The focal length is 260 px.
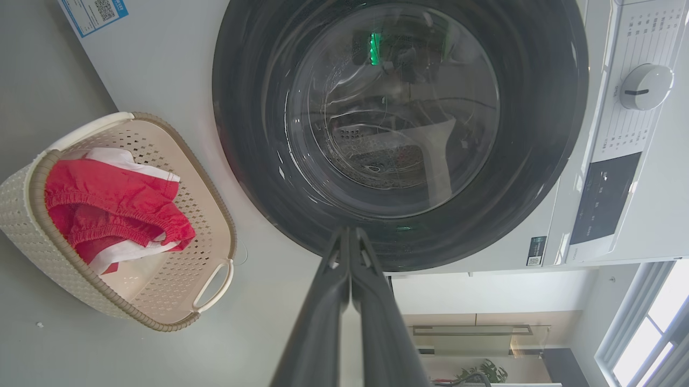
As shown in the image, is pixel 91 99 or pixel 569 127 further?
pixel 91 99

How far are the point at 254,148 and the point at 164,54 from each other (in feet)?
0.582

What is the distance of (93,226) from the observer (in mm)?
287

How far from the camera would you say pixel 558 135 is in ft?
0.920

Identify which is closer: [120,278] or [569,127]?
[569,127]

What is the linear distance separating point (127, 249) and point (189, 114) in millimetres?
203

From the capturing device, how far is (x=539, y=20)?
24.3cm

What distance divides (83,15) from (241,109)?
26.0 centimetres

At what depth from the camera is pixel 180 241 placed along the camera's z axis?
1.135ft

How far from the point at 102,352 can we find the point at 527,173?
0.646m

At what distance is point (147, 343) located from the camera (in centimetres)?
44.9

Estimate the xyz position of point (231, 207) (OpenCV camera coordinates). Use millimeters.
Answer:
(-203, 29, 471)

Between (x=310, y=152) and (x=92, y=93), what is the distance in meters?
0.357

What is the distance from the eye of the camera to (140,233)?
311mm

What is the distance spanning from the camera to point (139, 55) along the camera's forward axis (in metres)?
0.350

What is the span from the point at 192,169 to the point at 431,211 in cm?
38.5

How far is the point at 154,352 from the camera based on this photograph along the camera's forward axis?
1.510 feet

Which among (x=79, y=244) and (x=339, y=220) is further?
(x=339, y=220)

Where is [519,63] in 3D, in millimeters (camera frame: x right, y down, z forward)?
(191, -141, 281)

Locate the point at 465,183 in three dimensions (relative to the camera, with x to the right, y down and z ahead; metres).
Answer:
(0.175, -0.012, 0.380)

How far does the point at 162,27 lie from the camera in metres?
0.328
